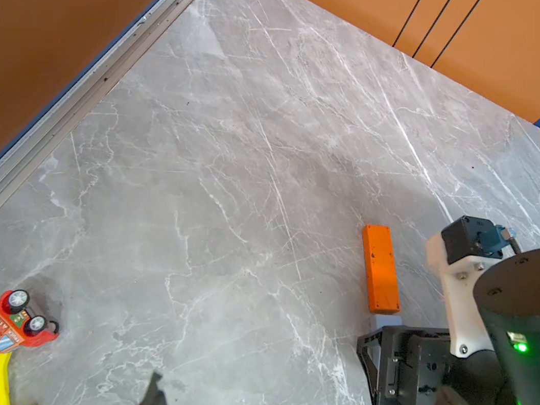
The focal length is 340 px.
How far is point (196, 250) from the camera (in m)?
0.33
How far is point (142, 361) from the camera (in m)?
0.28
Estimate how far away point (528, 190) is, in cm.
50.3
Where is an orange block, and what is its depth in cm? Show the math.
Pixel: (377, 242)
Edges: (377, 226), (384, 313)
Apparent size = sqrt((384 - 377)^2 + (313 - 226)^2) = 87 px
True size: about 8.9 cm
Distance from the camera = focal length * true size / apparent size = 340 * 8.9 / 87 = 34.8 cm
